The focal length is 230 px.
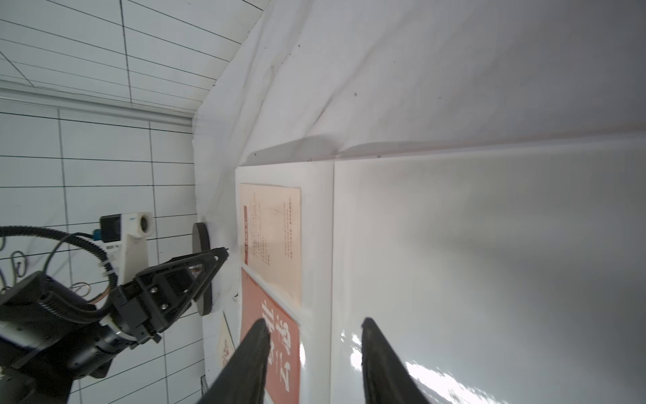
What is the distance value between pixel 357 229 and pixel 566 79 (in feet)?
0.368

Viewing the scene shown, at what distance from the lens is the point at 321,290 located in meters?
0.183

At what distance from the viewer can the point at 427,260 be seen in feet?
0.394

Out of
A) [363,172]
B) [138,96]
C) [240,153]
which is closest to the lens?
[363,172]

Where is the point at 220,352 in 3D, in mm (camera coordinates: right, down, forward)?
(-201, 305, 490)

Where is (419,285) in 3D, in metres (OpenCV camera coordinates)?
(0.058, 0.043, 0.124)

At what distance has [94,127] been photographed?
550mm

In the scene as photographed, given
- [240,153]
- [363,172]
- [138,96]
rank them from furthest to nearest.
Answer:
[138,96]
[240,153]
[363,172]

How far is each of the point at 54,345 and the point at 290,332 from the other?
10.83 inches

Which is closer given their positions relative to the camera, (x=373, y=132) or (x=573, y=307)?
(x=573, y=307)

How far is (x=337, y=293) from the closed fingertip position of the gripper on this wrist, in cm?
8.3

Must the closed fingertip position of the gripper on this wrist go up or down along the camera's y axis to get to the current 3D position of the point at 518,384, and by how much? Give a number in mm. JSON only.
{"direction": "down", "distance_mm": 19}

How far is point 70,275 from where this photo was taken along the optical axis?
527mm

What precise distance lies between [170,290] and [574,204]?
327 mm

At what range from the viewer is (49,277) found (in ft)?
0.828

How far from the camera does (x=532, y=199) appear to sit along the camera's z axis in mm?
88

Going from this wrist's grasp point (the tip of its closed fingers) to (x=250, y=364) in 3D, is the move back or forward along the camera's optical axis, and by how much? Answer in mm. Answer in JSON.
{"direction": "back", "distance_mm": 25}

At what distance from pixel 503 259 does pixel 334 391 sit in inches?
6.28

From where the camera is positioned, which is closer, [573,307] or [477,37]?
[573,307]

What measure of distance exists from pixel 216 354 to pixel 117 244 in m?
0.371

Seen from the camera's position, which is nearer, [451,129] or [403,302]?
[451,129]

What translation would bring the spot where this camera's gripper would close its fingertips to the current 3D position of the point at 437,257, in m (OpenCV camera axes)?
(0.063, -0.024, 0.021)

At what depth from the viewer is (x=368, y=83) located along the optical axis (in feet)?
0.492

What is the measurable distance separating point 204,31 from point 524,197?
0.403 meters

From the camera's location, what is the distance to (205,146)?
0.531 meters

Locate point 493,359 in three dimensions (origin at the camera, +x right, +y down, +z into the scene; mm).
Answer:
(79, 64, 99)

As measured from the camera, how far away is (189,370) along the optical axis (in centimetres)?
66.2
